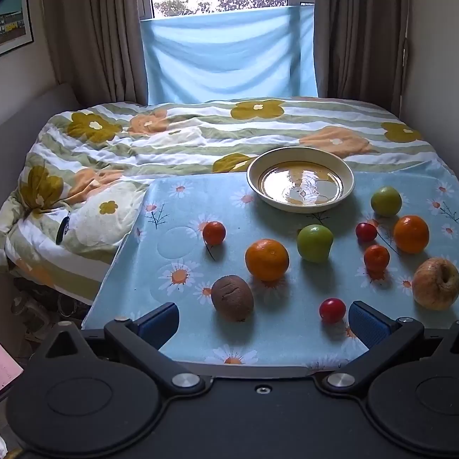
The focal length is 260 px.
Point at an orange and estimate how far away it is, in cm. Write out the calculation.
Location: (266, 257)
Opposite edges: (245, 260), (288, 260)
Span in the image = 288 - 245 = 43 px
Physical span ≈ 5.7 cm
Distance = focal length * physical span / span in the image = 260 * 5.7 / 43 = 34.5 cm
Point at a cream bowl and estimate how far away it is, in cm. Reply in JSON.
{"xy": [278, 156], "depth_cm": 53.3}
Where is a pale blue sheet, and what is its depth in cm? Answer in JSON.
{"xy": [245, 53], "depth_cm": 134.4}
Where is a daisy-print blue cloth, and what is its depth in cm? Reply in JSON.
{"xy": [164, 262], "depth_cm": 39.1}
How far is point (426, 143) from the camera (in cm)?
91.7
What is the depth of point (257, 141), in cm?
99.7
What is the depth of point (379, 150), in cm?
92.7
